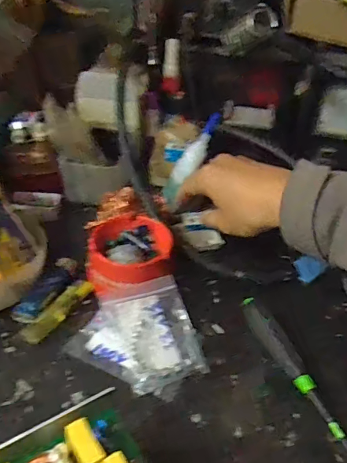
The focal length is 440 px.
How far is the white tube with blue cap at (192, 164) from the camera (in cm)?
49.9
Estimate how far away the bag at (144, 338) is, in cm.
37.0
